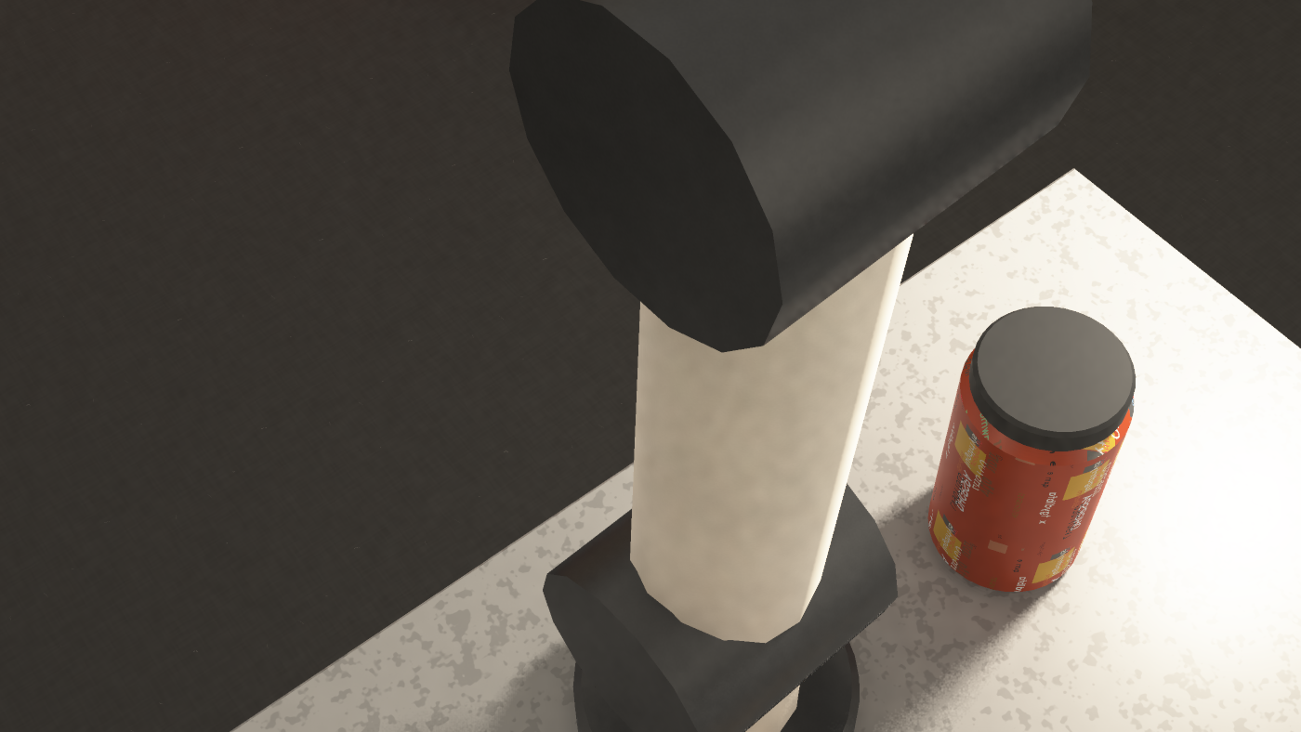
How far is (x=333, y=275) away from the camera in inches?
81.06

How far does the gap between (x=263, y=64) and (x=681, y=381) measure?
188.6 cm

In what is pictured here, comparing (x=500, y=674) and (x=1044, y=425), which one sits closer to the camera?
(x=1044, y=425)

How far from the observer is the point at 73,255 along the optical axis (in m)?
2.083

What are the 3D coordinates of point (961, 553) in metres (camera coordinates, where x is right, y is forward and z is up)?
(0.157, 0.838, -0.095)

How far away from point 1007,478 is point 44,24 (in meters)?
1.937

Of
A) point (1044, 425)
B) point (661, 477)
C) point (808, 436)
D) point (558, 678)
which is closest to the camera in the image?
point (808, 436)

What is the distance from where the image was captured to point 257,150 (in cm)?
218.2

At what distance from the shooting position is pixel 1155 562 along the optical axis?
33.97 inches

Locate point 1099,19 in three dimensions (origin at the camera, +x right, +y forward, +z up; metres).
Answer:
(0.624, 2.300, 0.481)

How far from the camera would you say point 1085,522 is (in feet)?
2.664

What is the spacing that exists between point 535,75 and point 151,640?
1.481 m

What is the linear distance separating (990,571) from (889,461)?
9.3 cm

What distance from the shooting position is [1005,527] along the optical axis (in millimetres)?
798

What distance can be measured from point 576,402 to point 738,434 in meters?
1.422

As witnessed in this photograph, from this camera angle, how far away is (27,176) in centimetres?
216.2

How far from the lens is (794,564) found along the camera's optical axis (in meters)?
0.617

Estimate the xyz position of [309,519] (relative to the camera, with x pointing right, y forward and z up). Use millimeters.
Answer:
(-382, 1857, -172)

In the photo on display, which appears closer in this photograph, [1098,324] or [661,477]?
[661,477]

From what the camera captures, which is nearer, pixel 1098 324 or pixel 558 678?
pixel 1098 324

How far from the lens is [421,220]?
2.108 meters

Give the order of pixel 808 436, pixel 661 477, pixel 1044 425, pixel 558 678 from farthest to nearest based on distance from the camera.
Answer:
pixel 558 678 > pixel 1044 425 > pixel 661 477 > pixel 808 436

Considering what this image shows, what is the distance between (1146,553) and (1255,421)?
110 millimetres
